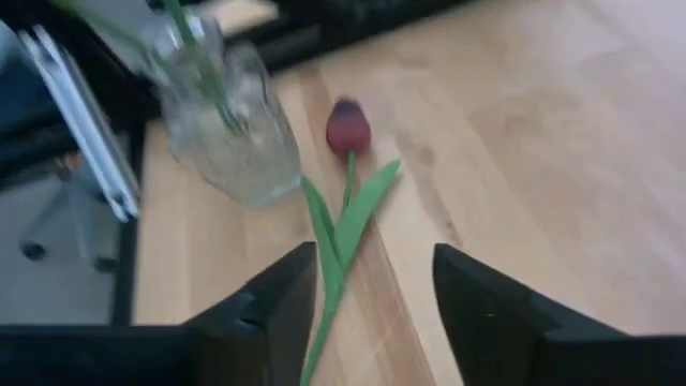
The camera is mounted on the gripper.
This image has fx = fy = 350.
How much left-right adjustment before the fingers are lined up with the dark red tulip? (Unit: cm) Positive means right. -0.9
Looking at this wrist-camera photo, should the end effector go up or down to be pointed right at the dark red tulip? up
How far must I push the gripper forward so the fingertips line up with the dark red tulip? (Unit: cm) 16.0
